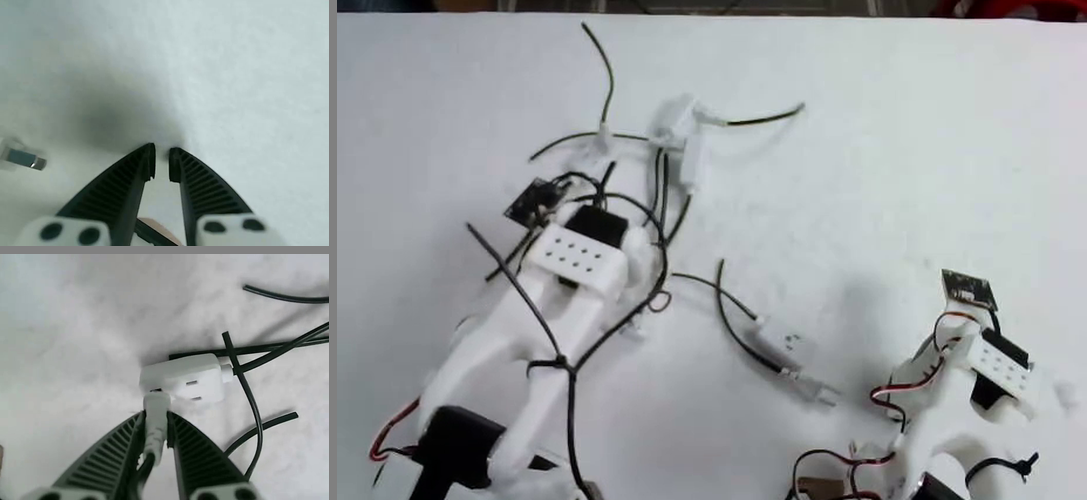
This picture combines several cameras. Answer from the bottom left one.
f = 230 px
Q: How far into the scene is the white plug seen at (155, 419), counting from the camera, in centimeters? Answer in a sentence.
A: The distance from the camera to the white plug seen at (155, 419) is 12.1 cm.
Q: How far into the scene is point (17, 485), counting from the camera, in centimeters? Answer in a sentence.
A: The distance from the camera to point (17, 485) is 19.9 cm.
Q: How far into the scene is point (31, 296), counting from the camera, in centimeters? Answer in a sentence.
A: The distance from the camera to point (31, 296) is 14.2 cm.
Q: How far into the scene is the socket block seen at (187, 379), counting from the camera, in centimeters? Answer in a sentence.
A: The distance from the camera to the socket block seen at (187, 379) is 14.7 cm.
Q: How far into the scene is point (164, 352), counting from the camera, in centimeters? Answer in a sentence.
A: The distance from the camera to point (164, 352) is 15.8 cm.
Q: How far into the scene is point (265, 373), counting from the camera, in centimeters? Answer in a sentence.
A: The distance from the camera to point (265, 373) is 16.6 cm.
